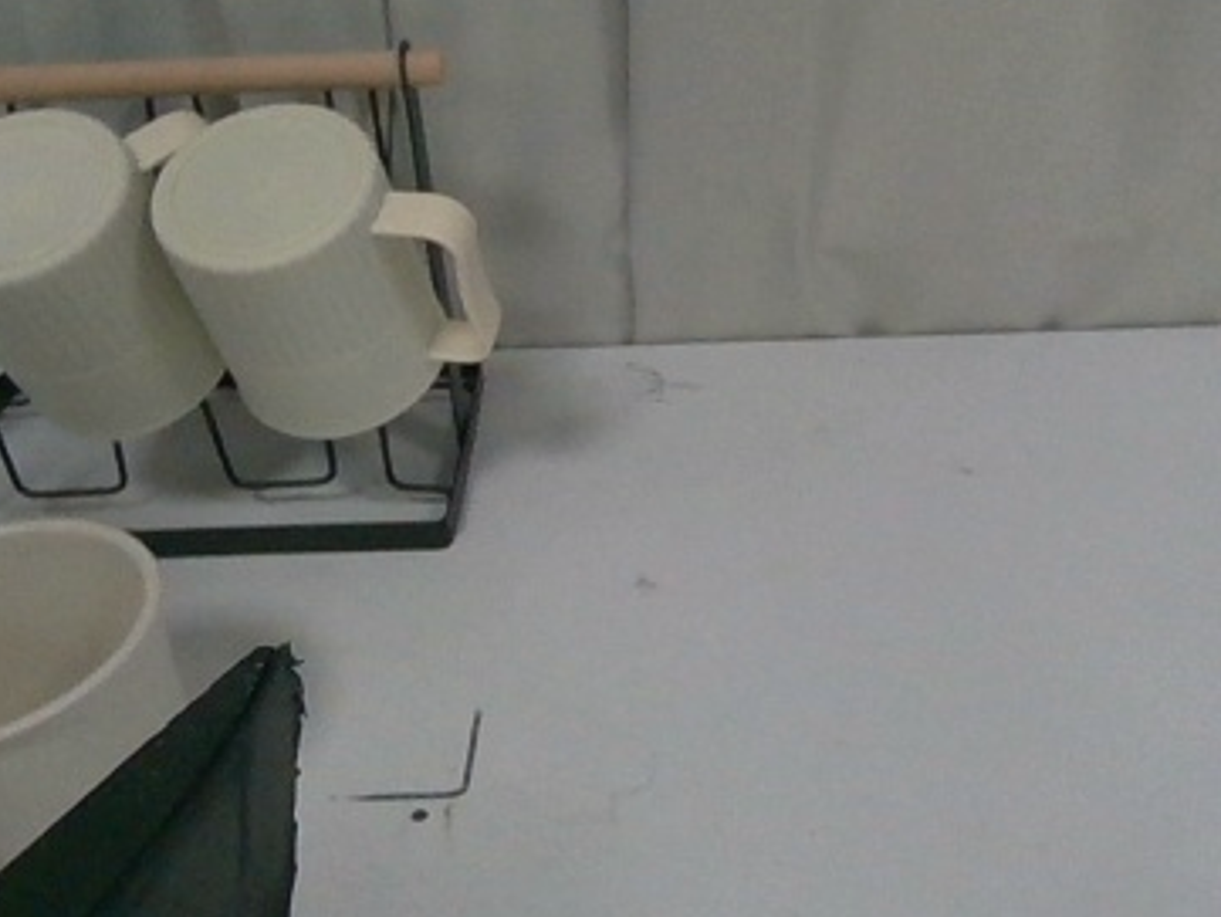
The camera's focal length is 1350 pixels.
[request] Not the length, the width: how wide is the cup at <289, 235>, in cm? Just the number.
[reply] 8.7
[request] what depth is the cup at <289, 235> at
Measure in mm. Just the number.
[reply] 424
